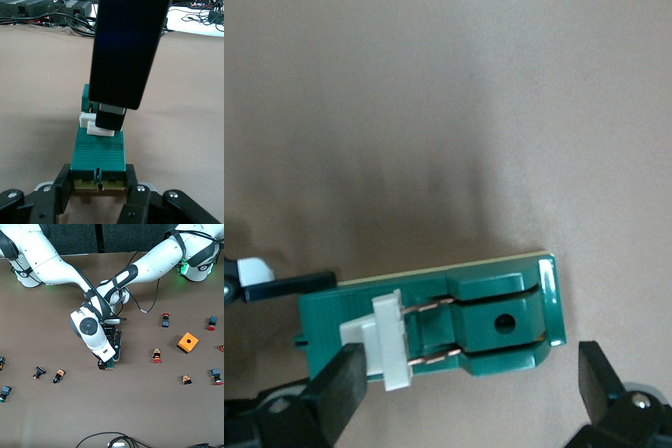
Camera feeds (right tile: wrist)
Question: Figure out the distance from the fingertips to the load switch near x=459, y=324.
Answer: about 0.7 in

